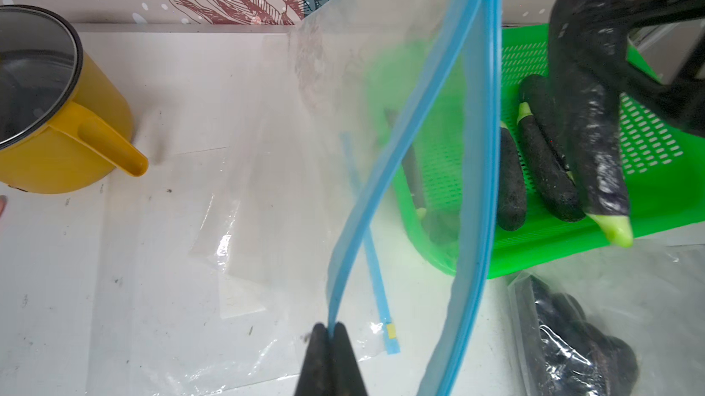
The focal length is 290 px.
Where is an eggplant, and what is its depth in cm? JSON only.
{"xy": [510, 218], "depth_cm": 34.7}
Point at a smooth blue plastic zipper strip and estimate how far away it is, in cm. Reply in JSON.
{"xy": [389, 329], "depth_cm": 32.4}
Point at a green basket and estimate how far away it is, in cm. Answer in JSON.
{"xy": [657, 185], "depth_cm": 35.7}
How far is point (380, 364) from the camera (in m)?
0.31
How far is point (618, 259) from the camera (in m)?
0.37
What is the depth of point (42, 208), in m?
0.35
